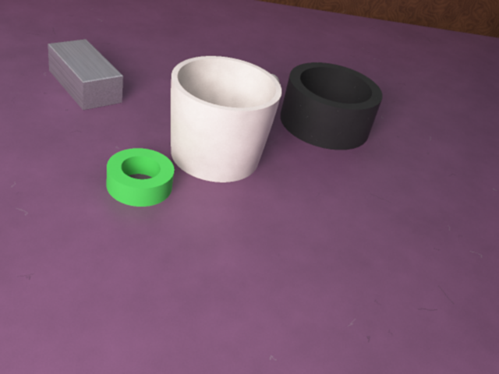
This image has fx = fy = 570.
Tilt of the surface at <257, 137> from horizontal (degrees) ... 85°
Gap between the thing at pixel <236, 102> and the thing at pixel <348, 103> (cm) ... 2.0 centimetres
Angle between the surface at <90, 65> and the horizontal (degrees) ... 0°
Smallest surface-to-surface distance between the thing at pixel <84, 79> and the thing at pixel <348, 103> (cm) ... 16.6 centimetres
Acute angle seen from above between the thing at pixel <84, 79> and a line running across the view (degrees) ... 53°
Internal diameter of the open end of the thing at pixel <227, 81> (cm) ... 8.5 centimetres
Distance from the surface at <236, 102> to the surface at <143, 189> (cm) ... 14.4 centimetres
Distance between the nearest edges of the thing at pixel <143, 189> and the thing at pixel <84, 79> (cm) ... 9.8 centimetres
